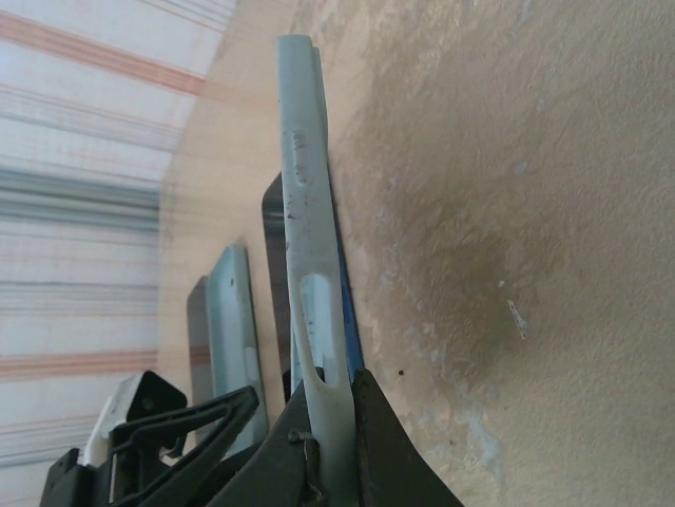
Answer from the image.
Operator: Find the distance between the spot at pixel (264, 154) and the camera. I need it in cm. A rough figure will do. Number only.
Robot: 31
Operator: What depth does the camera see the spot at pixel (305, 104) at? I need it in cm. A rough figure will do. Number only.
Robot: 9
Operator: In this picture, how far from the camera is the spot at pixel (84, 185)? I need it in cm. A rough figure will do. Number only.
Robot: 64
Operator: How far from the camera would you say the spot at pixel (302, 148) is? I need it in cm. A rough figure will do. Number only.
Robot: 9
